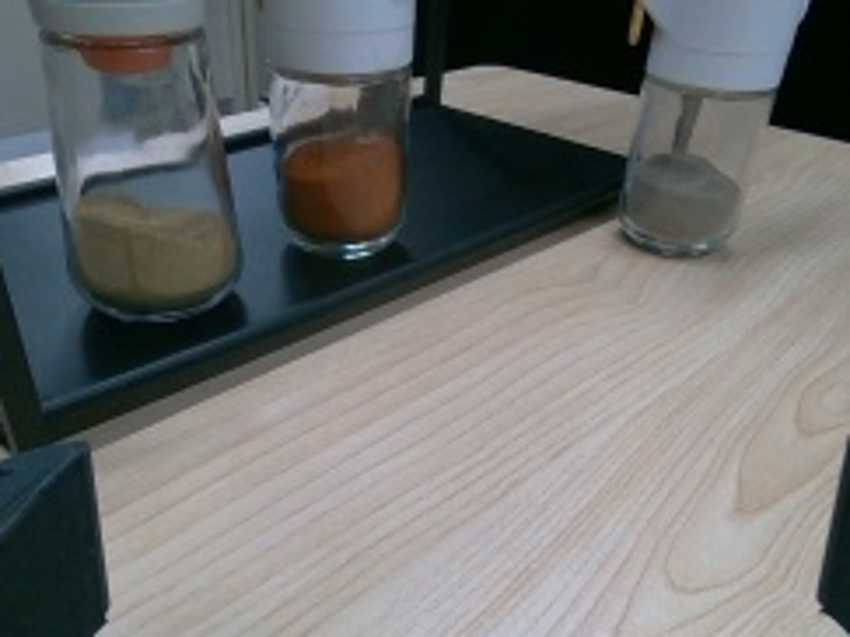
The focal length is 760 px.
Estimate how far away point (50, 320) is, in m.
0.29
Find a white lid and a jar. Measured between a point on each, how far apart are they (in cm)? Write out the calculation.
White lid: pixel (327, 36), depth ≈ 29.0 cm
Jar: pixel (138, 131), depth ≈ 24.9 cm
Difference in the image plane ≈ 7.9 cm
Depth difference = 29.0 - 24.9 = 4.1 cm
Straight-line distance = √(difference in the image plane² + depth difference²) = √(7.9² + 4.1²) = 8.9 cm
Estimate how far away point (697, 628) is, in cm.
19.5
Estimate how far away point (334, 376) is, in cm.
28.6
